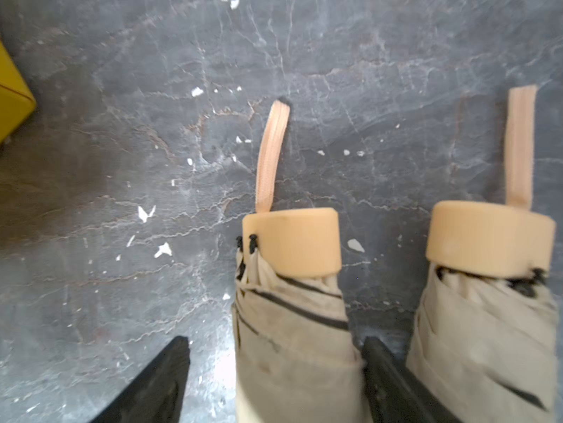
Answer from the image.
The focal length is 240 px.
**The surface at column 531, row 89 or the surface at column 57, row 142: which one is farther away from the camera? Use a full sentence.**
Between the surface at column 531, row 89 and the surface at column 57, row 142, the greater distance from the camera belongs to the surface at column 57, row 142.

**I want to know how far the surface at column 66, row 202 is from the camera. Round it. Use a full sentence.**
Along the camera's viewing axis, the surface at column 66, row 202 is 15cm out.

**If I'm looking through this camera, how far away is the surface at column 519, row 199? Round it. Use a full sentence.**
From where the picture was taken, the surface at column 519, row 199 is about 11cm away.

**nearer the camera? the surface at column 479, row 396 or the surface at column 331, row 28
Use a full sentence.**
In this photo, of the surface at column 479, row 396 and the surface at column 331, row 28, the one closer to the camera is the surface at column 479, row 396.

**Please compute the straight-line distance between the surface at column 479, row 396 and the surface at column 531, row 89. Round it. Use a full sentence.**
The actual distance between the surface at column 479, row 396 and the surface at column 531, row 89 is close to 12cm.

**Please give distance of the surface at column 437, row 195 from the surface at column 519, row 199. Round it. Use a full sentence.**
A straight line from the surface at column 437, row 195 to the surface at column 519, row 199 would be 3cm long.

